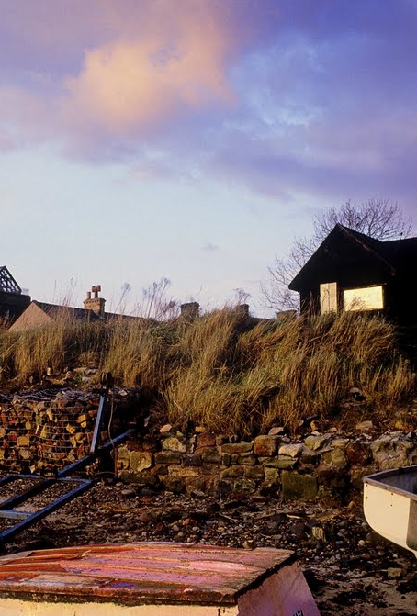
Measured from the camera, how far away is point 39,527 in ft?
20.1

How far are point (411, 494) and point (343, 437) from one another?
2418mm

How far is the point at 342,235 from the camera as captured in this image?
71.6 ft

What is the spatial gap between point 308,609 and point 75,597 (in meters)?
1.31

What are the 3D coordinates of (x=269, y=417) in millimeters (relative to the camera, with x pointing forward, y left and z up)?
(8114, -822, -1487)

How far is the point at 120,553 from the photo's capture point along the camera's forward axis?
3823 mm

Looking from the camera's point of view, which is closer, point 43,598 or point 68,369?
point 43,598

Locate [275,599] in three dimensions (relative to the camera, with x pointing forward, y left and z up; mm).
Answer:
(3031, -341, -1496)

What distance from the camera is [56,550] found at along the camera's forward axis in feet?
13.4

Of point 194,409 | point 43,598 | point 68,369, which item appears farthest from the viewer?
point 68,369

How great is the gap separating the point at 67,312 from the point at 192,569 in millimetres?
10267

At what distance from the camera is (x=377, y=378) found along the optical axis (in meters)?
8.41

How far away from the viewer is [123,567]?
3347 millimetres

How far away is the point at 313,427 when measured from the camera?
7826 mm

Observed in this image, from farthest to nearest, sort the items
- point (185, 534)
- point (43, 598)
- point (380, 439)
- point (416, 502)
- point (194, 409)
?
point (194, 409) > point (380, 439) > point (185, 534) > point (416, 502) > point (43, 598)

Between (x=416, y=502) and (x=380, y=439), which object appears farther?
(x=380, y=439)

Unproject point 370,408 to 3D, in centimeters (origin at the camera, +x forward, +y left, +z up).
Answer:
(806, -215, -136)

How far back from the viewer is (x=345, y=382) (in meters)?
8.61

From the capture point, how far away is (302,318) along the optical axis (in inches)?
427

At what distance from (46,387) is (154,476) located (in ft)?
10.8

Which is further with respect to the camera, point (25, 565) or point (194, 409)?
point (194, 409)

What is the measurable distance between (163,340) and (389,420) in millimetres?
4760

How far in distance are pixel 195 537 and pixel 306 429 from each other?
261cm
